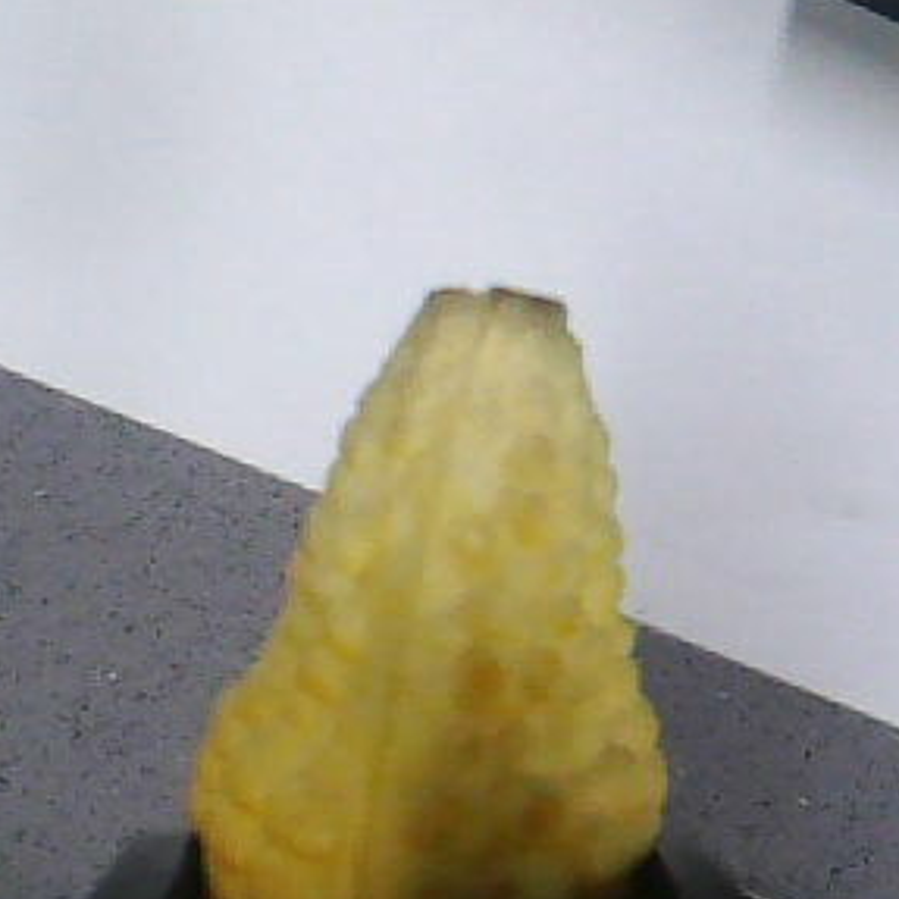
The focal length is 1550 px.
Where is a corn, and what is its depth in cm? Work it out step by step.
Position in the image: (433, 772)
Edges: (200, 823), (653, 840)
Size in the image = √((653 − 200)² + (840 − 823)²) = 453 px
Real size ≈ 3.2 cm
Distance from the camera = focal length × real size / size in the image = 1550 × 3.2 / 453 = 10.9 cm
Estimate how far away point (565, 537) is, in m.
0.10
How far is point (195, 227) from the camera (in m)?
0.52
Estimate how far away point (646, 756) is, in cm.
11.1
